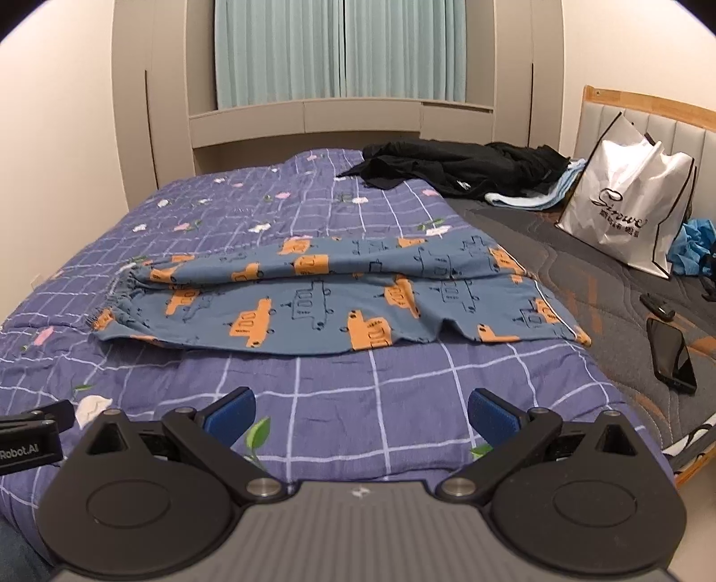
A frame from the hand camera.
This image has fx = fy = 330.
Q1. Which is farther out, the spot at 423,40 or the spot at 615,362?
A1. In this photo, of the spot at 423,40 and the spot at 615,362, the more distant one is the spot at 423,40.

Q2. In three-dimensional space, how far apart are the white paper shopping bag at 627,215 and the spot at 152,167?
A2. distance from the white paper shopping bag at 627,215 to the spot at 152,167 is roughly 2287 mm

